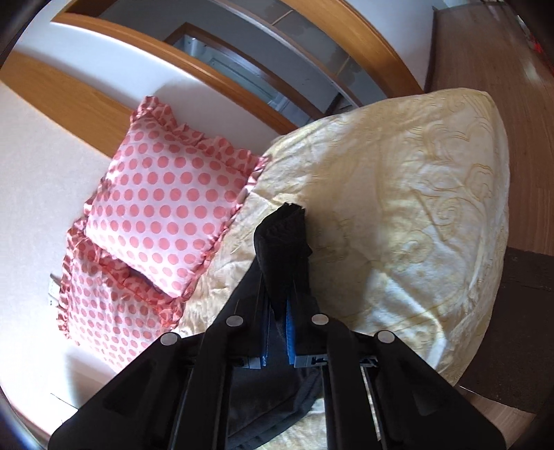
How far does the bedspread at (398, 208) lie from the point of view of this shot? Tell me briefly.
Estimated at 14 centimeters.

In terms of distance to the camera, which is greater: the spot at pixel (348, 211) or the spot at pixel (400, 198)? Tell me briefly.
the spot at pixel (348, 211)

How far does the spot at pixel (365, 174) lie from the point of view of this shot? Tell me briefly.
19 centimeters, roughly.

